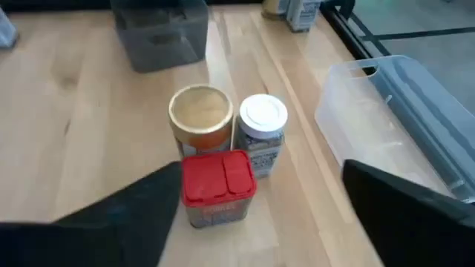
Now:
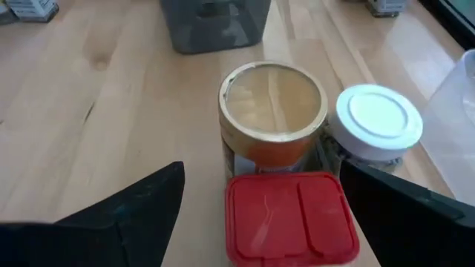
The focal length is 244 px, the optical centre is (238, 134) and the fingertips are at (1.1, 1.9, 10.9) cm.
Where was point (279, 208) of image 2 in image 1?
[211, 173]
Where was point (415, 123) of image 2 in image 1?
[284, 115]
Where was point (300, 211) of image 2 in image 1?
[223, 172]
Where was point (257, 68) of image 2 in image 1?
[191, 90]
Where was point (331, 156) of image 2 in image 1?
[242, 139]
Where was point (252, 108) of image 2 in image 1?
[190, 115]
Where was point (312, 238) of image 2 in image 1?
[229, 186]
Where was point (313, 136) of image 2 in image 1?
[227, 128]
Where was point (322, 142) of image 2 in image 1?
[236, 131]
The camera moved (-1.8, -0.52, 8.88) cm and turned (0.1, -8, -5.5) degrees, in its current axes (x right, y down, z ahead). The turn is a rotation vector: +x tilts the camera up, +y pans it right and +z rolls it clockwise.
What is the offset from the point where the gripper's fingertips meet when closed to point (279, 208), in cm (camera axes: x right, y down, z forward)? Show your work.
In image 1: (211, 173)
Lens distortion: small
With the camera's turn undone = (211, 173) rotated by (-0.1, 8, 5.5) degrees = (242, 172)
Shift in x = 242 - 279 = -37 px
Pixels from centre = 242 - 238 = 4 px
Depth = (focal length * move right - pixels from centre * move ahead) / shift = (244 * (-1.8) - 4 * 8.88) / (-37) = (-439.2 - 35.52) / (-37) = -474.72 / (-37) = 12.8 cm
Right of the camera = (x - centre x) * depth / focal length = (279 - 238) * 12.8 / 244 = 2.2 cm
Down from the camera = (y - centre y) * depth / focal length = (208 - 134) * 12.8 / 244 = 3.9 cm
From the fingertips = (right, down, depth) - fingertips = (2.2, 3.9, 12.8) - (1.1, 1.9, 10.9) = (1.1, 2.0, 1.9) cm
Between the fingers? no
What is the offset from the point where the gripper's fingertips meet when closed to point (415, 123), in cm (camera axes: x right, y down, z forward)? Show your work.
In image 1: (284, 115)
Lens distortion: small
With the camera's turn undone = (284, 115) rotated by (-0.1, 8, 5.5) degrees = (322, 121)
Shift in x = 322 - 415 = -93 px
Pixels from centre = 322 - 238 = 84 px
Depth = (focal length * move right - pixels from centre * move ahead) / shift = (244 * (-1.8) - 84 * 8.88) / (-93) = (-439.2 - 745.92) / (-93) = -1185.12 / (-93) = 12.7 cm
Right of the camera: about 9.4 cm
Down from the camera: about -0.6 cm
From the fingertips = (right, down, depth) - fingertips = (9.4, -0.6, 12.7) - (1.1, 1.9, 10.9) = (8.3, -2.5, 1.8) cm
Between the fingers? no
